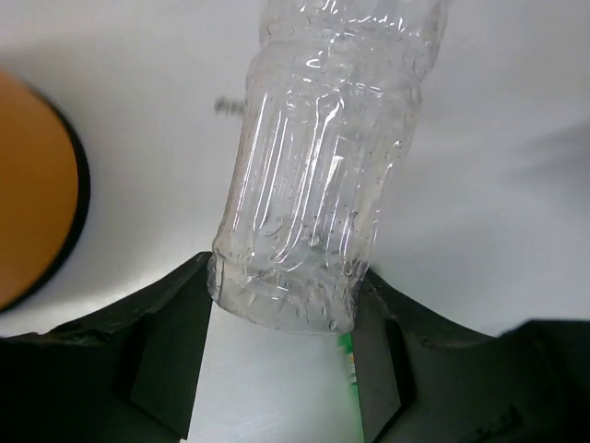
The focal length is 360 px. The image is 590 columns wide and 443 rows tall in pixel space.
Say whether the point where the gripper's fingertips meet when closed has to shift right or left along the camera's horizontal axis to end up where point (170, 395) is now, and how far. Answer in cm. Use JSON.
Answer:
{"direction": "left", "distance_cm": 2.8}

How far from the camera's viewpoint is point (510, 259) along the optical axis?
0.355 m

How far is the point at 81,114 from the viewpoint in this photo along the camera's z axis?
0.339 meters

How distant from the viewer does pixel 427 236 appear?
351 mm

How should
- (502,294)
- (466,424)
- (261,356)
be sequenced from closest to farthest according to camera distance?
(466,424) < (261,356) < (502,294)

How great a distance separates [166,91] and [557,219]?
41.3 cm

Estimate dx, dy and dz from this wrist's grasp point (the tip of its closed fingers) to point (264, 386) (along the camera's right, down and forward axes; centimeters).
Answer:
(-2.1, 12.5, 16.7)

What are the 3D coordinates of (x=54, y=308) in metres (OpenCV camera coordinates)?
(-0.208, 0.073, 0.310)

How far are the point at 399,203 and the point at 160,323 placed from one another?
0.986 ft

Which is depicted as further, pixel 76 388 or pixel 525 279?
pixel 525 279

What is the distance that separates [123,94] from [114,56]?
1.62 inches

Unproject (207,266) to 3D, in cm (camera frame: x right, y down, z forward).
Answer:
(-3.4, 1.6, 14.1)

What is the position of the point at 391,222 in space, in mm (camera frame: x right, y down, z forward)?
(93, -2, 350)

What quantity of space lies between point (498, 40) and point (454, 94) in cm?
8.7

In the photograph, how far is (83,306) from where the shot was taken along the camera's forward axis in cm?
31.3

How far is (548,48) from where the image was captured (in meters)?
0.398

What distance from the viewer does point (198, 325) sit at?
0.126 meters

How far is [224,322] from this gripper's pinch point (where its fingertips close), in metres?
0.194

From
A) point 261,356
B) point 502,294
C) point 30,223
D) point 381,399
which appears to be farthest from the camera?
point 502,294

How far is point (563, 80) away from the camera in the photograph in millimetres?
393

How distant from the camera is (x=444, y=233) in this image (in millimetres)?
354

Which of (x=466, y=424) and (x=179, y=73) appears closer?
(x=466, y=424)

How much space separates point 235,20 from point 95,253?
0.267 m

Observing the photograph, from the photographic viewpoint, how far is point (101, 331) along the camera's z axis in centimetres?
7.1

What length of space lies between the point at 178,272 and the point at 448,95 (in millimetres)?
360

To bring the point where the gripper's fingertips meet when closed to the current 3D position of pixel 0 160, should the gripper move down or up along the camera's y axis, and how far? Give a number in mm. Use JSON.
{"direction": "up", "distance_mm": 58}
